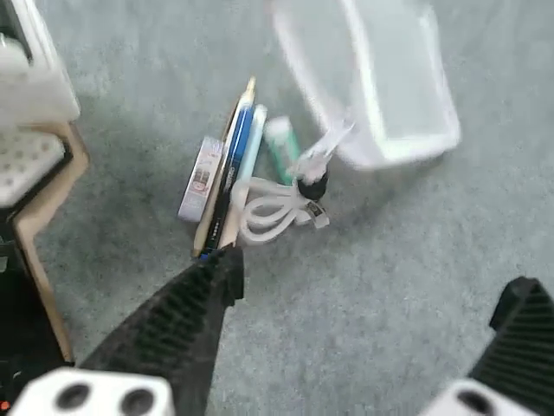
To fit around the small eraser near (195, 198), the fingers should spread 1.6 cm.
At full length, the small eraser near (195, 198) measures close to 6.1 cm.
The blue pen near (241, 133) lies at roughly 28.4 cm from the camera.
